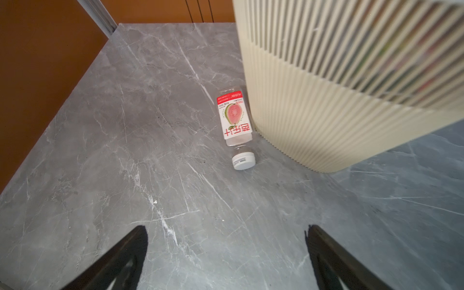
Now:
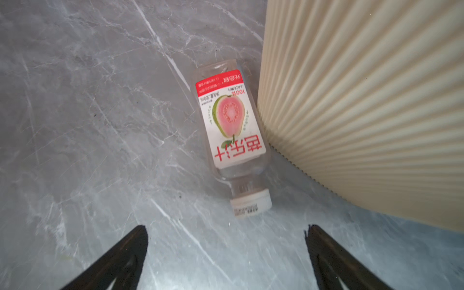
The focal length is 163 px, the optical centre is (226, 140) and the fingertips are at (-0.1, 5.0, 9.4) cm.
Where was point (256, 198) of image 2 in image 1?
[245, 155]
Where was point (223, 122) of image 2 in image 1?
[230, 116]
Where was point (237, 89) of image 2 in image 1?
[238, 100]
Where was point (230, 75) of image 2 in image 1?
[235, 93]
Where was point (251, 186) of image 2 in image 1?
[243, 150]
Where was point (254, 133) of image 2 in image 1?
[246, 122]
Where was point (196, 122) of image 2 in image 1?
[216, 121]
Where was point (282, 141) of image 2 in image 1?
[262, 128]
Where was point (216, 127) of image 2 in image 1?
[226, 119]
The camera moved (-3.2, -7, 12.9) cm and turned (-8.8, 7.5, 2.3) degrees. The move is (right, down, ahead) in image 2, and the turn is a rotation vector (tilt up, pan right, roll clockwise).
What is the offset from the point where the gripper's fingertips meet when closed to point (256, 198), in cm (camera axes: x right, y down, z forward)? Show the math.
Same point in image 1: (245, 155)
Lens distortion: small
Corrected for the turn = (245, 155) rotated by (8.8, -7.5, -2.3) degrees = (224, 130)
Parallax in y = 130 − 198 = -68 px
Pixels from centre = 130 − 140 = -10 px
Depth = (focal length × move down − pixels from centre × move ahead) ÷ parallax = (163 × (-7) − (-10) × 12.9) ÷ (-68) = (-1141 − (-129)) ÷ (-68) = -1012 ÷ (-68) = 14.9 cm
Right of the camera ≈ 2.8 cm
Down from the camera ≈ 5.0 cm
From the fingertips = (right, down, depth) − fingertips = (2.8, 5.0, 14.9) − (-0.1, 5.0, 9.4) = (2.9, 0.0, 5.5) cm
Would the fingertips close on that exact spot? no
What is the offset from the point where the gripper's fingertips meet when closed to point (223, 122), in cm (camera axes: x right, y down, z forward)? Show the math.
Same point in image 1: (230, 116)
Lens distortion: small
Corrected for the turn = (230, 116) rotated by (8.8, -7.5, -2.3) degrees = (207, 90)
Parallax in y = 90 − 122 = -32 px
Pixels from centre = 90 − 140 = -50 px
Depth = (focal length × move down − pixels from centre × move ahead) ÷ parallax = (163 × (-7) − (-50) × 12.9) ÷ (-32) = (-1141 − (-645)) ÷ (-32) = -496 ÷ (-32) = 15.5 cm
Right of the camera = (x − centre x) × depth ÷ focal length = (223 − 226) × 15.5 ÷ 163 = -0.3 cm
Down from the camera = (y − centre y) × depth ÷ focal length = (122 − 140) × 15.5 ÷ 163 = -1.7 cm
From the fingertips = (right, down, depth) − fingertips = (-0.3, -1.7, 15.5) − (-0.1, 5.0, 9.4) = (-0.2, -6.7, 6.1) cm
Would the fingertips close on that exact spot? no
